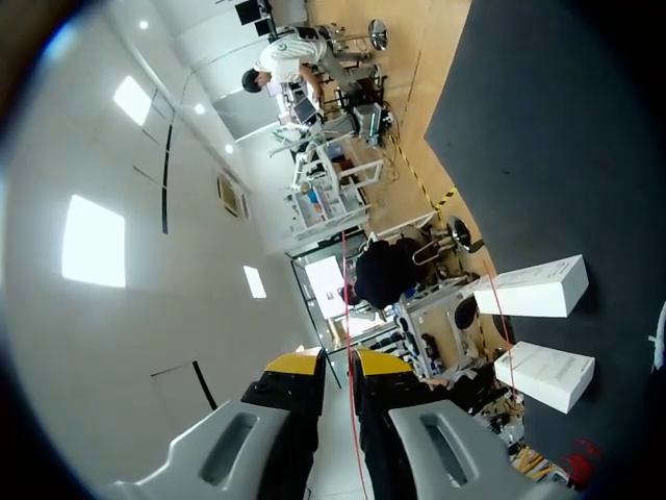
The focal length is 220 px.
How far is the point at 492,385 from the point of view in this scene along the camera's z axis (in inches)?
51.83

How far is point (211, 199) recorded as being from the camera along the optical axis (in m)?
2.956

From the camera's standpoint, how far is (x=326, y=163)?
300.1 centimetres

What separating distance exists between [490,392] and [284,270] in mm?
5545

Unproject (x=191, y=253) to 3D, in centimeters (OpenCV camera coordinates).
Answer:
(-166.3, -1.5, 209.3)

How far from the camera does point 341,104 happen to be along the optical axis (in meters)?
2.040

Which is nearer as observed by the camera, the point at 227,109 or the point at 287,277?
the point at 227,109

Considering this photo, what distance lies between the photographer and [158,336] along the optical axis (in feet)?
3.877

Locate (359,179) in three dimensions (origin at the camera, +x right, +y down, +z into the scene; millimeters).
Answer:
(451, -1618, 4524)

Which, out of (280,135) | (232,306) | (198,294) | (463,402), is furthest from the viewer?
(280,135)

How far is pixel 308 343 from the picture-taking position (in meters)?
5.430

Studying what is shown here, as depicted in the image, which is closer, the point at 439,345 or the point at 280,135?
the point at 280,135

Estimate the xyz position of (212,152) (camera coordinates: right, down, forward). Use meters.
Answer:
(-2.336, -1.899, 3.270)

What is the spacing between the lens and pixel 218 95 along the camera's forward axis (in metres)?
3.375

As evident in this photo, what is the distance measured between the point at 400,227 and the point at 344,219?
2.959m

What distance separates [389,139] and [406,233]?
1.356 meters

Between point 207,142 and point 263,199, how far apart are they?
83.98 inches

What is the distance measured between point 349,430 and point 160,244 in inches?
166.07

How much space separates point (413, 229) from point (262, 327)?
274.3 centimetres

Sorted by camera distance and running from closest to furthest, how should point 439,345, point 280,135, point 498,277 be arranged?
point 498,277 < point 280,135 < point 439,345

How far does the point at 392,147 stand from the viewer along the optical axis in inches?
94.23

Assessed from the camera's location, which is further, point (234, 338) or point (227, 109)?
point (227, 109)

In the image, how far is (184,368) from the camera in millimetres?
1306
